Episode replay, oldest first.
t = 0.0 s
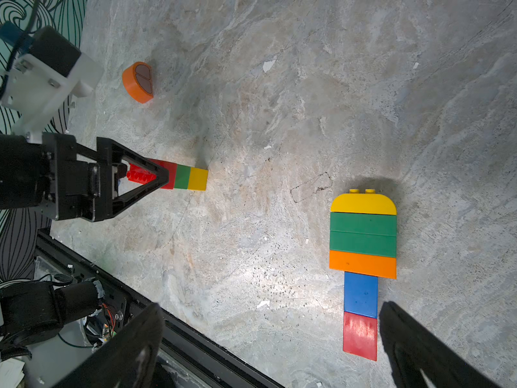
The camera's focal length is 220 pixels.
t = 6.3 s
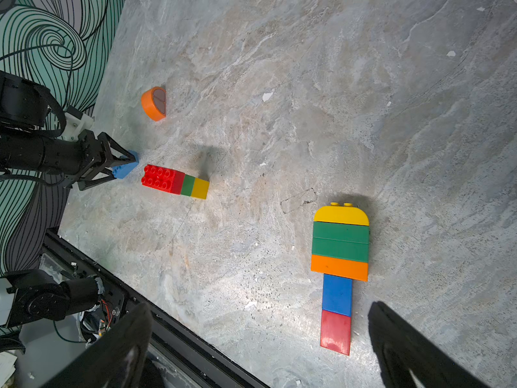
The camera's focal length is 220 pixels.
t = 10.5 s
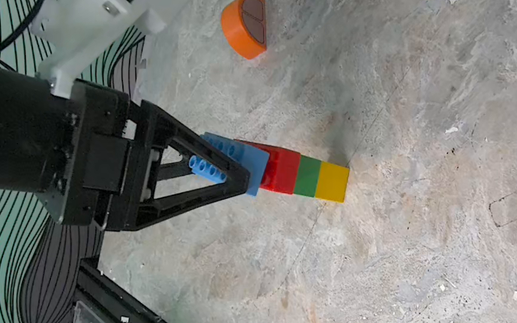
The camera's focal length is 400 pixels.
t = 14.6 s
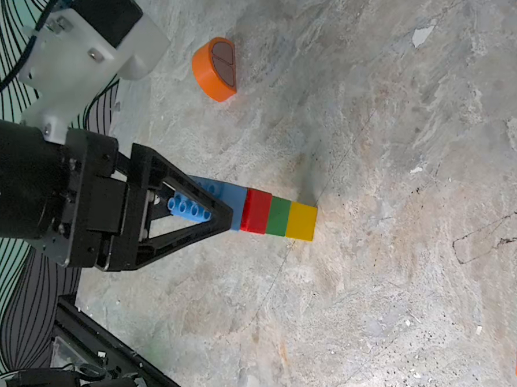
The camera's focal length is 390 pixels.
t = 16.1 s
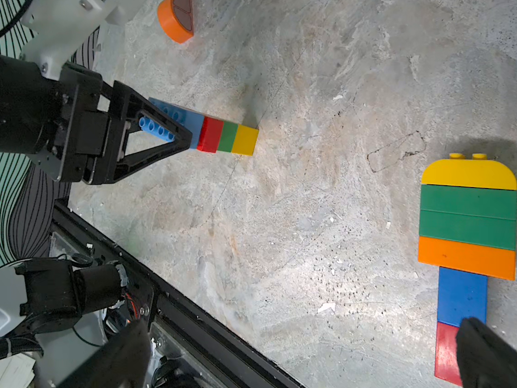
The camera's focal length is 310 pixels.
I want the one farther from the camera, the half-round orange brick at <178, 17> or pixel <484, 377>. half-round orange brick at <178, 17>
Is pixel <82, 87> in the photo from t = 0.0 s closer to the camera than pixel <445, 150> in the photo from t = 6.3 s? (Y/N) Y
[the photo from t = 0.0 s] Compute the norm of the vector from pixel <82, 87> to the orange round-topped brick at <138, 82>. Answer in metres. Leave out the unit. 0.226
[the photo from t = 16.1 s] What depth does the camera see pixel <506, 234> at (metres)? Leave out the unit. 0.198
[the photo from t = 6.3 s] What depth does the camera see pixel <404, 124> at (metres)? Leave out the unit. 0.283
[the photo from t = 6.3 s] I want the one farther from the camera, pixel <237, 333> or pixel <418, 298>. pixel <237, 333>
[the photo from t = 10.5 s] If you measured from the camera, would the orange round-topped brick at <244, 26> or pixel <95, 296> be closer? orange round-topped brick at <244, 26>
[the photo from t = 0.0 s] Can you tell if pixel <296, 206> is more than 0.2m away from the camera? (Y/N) Y
